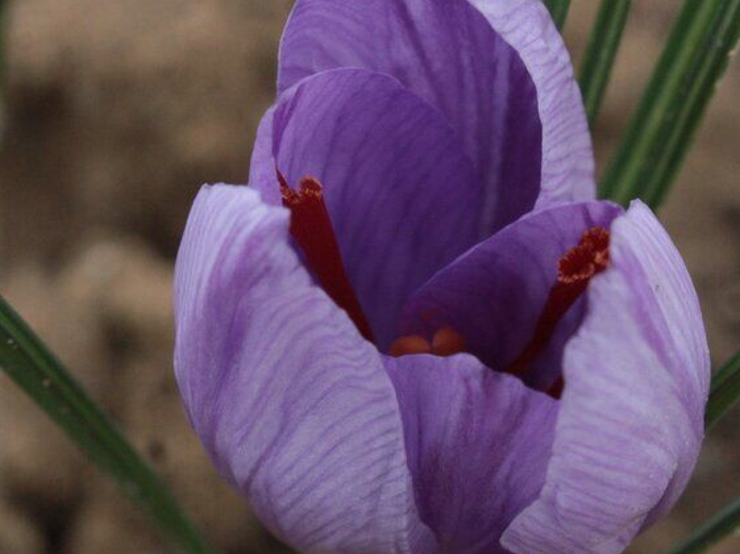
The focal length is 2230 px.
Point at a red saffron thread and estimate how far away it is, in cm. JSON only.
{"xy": [320, 245], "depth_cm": 13.8}
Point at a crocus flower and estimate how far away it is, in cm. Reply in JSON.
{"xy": [439, 283], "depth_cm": 14.2}
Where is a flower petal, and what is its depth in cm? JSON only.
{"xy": [612, 420], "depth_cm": 12.4}
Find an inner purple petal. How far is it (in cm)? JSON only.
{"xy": [420, 41], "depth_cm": 14.2}
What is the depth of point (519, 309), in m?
0.14
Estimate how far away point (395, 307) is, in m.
0.15
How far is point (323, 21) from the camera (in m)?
0.14
